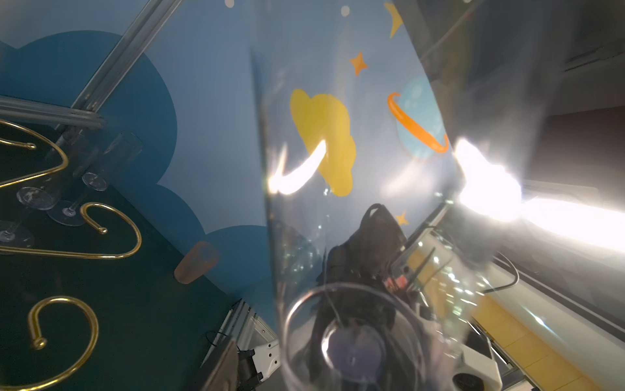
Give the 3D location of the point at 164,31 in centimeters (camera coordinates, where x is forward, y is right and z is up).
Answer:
(56.1, -36.8, 43.4)

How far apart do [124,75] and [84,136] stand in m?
0.210

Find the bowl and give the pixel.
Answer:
(338, 204)

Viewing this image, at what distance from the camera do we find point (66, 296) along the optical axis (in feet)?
1.350

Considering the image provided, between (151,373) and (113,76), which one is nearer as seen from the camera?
(151,373)

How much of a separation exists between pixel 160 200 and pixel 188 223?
0.103m

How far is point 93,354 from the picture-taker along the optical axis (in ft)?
1.297

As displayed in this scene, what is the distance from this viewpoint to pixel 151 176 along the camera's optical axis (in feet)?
2.198

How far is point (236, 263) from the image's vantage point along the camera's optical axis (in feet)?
2.506

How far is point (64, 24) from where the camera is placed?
0.487 metres

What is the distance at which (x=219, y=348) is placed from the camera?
0.079m

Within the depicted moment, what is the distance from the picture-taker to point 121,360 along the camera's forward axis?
0.422 metres

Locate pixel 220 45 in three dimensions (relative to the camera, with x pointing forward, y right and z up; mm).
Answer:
(575, -231, 410)

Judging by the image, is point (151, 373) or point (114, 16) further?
point (114, 16)

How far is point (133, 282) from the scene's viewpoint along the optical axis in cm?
53.0

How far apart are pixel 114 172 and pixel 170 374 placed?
1.397 feet

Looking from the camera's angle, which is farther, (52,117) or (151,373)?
(52,117)

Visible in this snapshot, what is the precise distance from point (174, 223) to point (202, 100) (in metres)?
0.369
